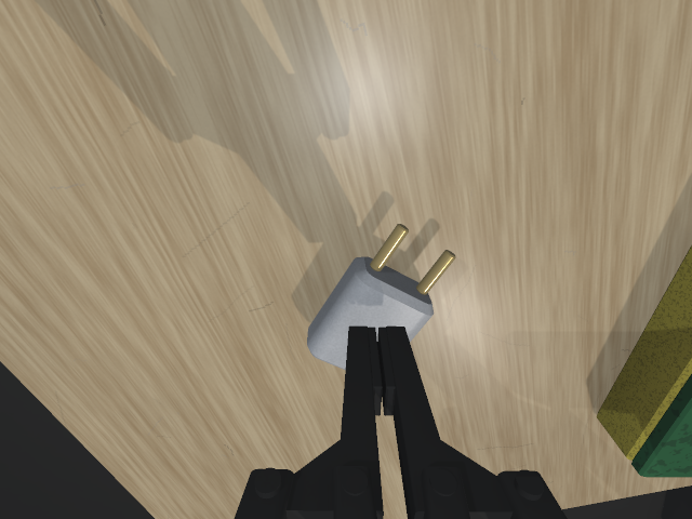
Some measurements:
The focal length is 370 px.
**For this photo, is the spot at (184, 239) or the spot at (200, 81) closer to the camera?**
The spot at (200, 81) is nearer.

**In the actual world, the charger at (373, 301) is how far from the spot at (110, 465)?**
Around 16.5 cm, point to point.

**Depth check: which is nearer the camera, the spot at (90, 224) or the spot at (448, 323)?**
The spot at (90, 224) is nearer.

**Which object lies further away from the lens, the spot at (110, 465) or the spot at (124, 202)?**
Probably the spot at (110, 465).

